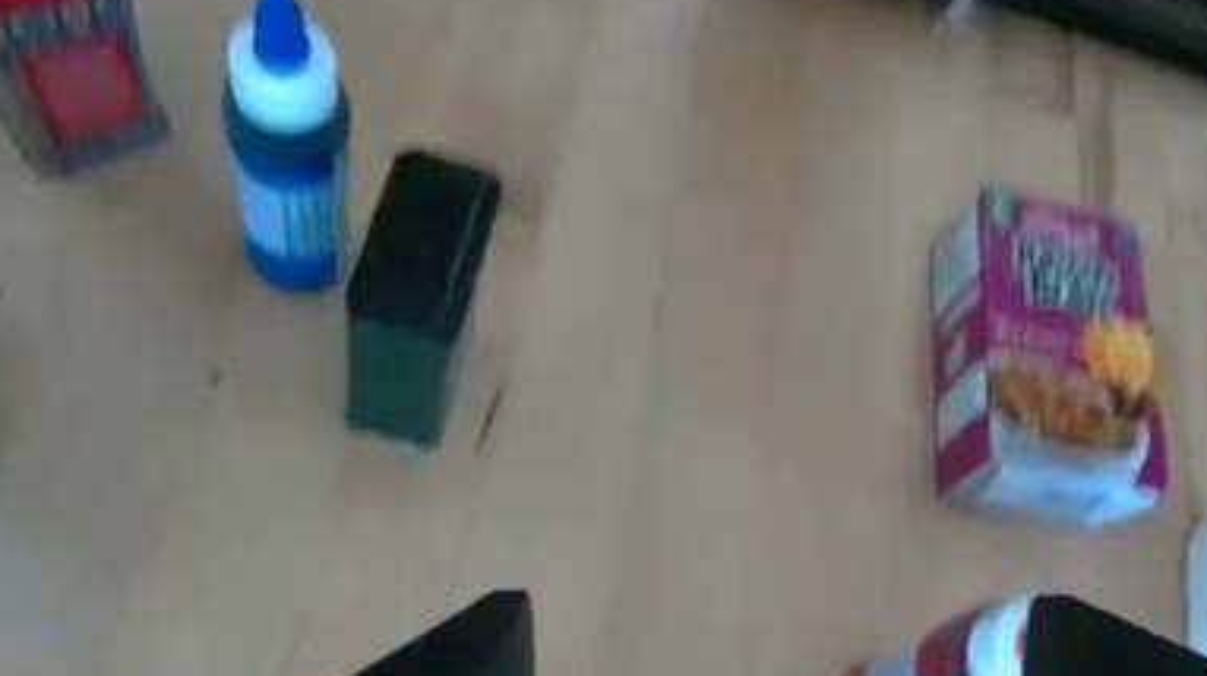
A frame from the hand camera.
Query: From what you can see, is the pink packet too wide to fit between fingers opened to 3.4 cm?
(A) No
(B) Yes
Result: (B) Yes
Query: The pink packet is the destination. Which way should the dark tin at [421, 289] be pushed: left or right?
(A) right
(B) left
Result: (A) right
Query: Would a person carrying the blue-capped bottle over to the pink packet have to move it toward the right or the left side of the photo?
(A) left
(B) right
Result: (B) right
